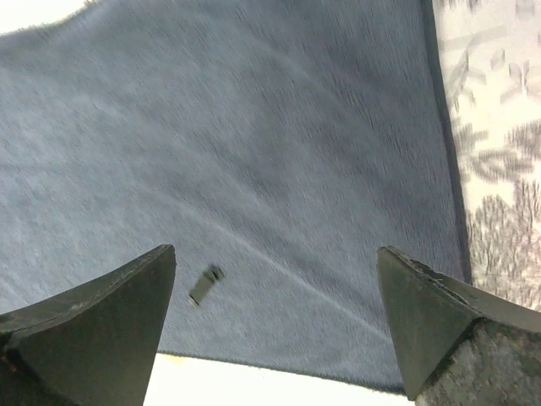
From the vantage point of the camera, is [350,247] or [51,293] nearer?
[350,247]

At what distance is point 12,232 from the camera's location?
0.357 m

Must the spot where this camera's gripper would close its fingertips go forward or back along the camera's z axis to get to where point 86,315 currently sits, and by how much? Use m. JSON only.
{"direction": "back", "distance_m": 0.068}

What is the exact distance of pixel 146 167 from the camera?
0.262m

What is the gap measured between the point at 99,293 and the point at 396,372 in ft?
0.683

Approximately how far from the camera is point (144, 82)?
0.239 m

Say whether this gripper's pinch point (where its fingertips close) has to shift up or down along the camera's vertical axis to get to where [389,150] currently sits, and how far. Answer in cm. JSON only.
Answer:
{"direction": "up", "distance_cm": 4.6}

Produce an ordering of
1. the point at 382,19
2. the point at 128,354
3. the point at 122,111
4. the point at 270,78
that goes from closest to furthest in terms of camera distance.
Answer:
1. the point at 128,354
2. the point at 382,19
3. the point at 270,78
4. the point at 122,111

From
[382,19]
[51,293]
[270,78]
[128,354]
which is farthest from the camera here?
[51,293]

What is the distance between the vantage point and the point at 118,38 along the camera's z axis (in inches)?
9.29

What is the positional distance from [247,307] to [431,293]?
7.47 inches

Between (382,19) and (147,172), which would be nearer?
(382,19)

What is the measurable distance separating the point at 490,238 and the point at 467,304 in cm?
12.4

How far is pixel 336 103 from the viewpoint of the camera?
0.195 m

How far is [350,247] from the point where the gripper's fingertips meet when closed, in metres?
0.084

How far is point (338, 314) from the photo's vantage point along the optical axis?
23.8cm

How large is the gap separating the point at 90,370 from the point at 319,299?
175mm

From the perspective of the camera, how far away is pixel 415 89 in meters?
0.177

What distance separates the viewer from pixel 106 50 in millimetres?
243

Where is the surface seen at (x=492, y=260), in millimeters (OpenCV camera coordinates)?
(116, 30, 188)

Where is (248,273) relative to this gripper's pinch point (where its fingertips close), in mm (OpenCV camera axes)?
(-17, 30, 108)

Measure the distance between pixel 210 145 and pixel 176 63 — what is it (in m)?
0.053

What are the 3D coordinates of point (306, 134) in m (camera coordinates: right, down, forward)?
(0.020, -0.039, 0.207)

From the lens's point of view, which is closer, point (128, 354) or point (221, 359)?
point (128, 354)

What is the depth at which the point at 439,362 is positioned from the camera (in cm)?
9.0

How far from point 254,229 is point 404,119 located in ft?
0.376

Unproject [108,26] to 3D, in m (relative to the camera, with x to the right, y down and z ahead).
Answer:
(-0.103, -0.113, 0.236)
